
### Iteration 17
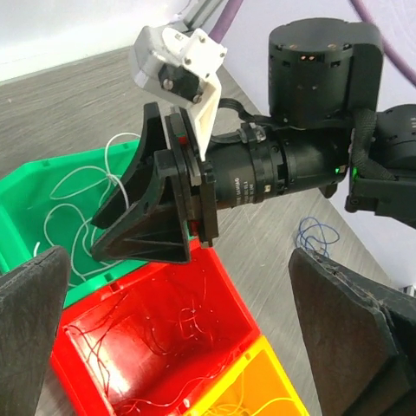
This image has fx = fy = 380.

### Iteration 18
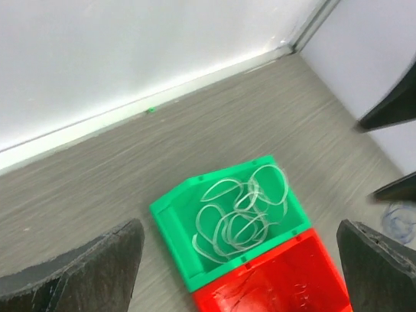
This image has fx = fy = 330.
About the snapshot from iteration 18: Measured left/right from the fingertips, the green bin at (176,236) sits 3 inches left.
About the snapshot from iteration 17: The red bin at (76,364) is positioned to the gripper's left.
